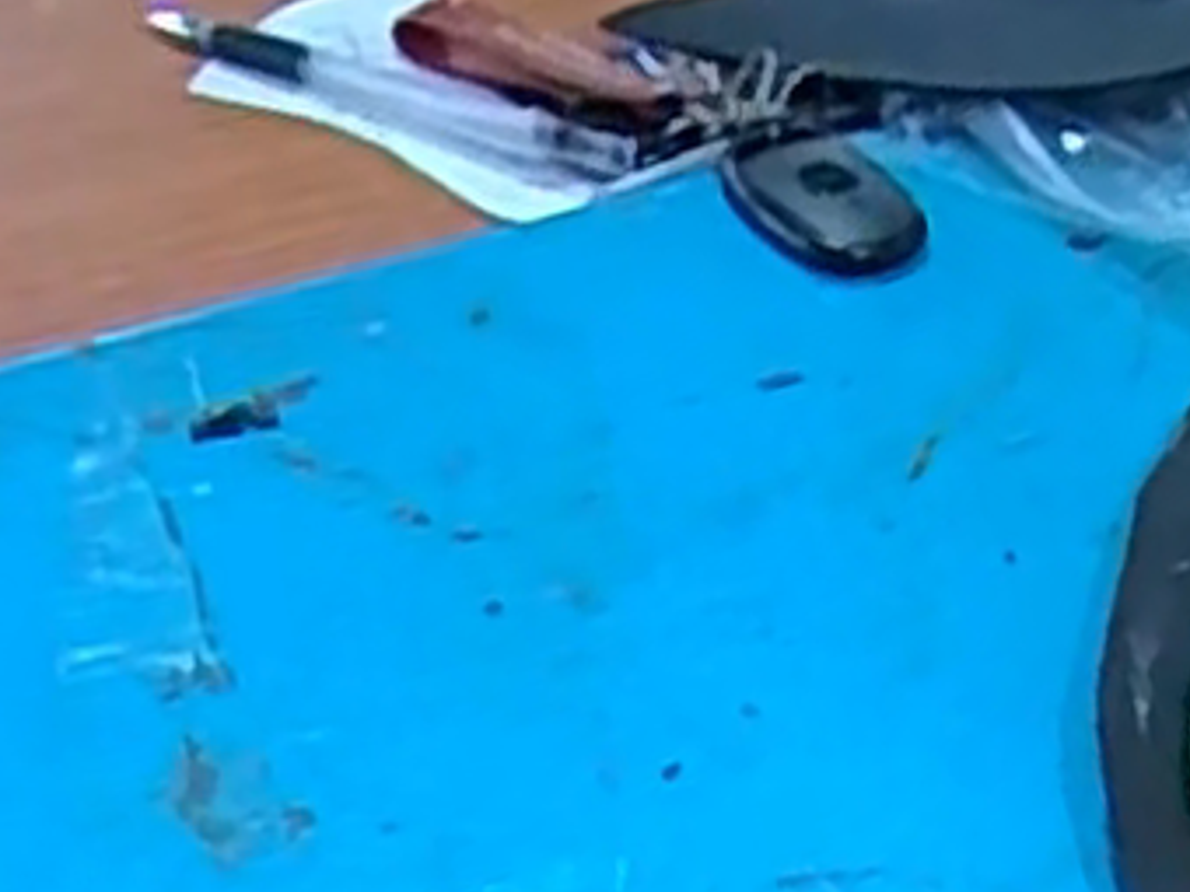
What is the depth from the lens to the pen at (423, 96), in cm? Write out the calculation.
Edge pixels: (145, 20), (639, 170)
True size parallel to the image plane ≈ 13.7 cm
Size in pixels = √((639 − 145)² + (170 − 20)²) = 516 px
Focal length ≈ 2400 px
Depth = focal length × true size / size in pixels = 2400 × 13.7 / 516 = 63.7 cm
